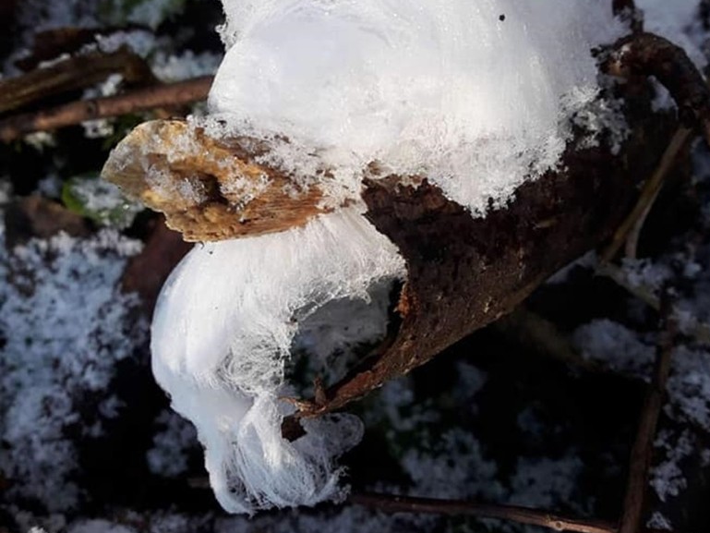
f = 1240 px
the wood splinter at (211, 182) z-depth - 20 cm
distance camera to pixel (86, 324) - 27 cm
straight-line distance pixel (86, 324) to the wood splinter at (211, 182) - 9 cm
